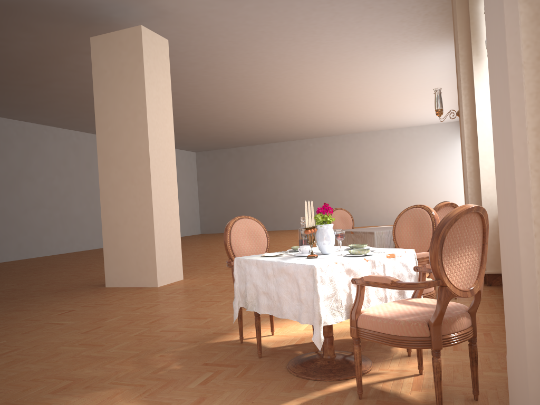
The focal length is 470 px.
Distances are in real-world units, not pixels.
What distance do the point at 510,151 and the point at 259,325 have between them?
214cm

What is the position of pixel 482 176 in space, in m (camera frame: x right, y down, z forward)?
(2.26, -0.34, 4.98)

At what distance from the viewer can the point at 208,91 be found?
38.2 feet

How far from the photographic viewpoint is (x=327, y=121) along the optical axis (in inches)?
662

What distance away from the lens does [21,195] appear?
13.4 m

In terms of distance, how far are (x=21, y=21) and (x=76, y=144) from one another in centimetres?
905

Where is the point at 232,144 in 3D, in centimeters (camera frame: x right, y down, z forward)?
(-168, -286, 2089)

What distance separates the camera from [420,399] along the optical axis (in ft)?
7.42

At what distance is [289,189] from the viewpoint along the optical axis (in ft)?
69.4

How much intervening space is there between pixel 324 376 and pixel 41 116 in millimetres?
13067

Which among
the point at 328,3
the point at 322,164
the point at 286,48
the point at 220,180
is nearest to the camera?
the point at 328,3

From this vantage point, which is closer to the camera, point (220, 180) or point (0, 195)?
point (0, 195)

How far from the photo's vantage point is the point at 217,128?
55.0 ft

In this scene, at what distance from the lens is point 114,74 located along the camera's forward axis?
6614 mm

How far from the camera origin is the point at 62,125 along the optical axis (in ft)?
47.9

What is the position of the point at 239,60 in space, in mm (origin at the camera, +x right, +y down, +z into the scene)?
(-612, -2970, 9430)

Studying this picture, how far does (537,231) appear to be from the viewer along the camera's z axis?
1.14 meters

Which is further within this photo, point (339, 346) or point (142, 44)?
point (142, 44)

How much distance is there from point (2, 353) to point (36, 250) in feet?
37.1

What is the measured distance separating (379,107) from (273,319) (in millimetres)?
12591

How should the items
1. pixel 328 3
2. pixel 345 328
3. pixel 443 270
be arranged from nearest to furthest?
pixel 443 270, pixel 345 328, pixel 328 3

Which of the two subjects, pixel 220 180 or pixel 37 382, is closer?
pixel 37 382

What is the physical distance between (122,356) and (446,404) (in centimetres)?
216
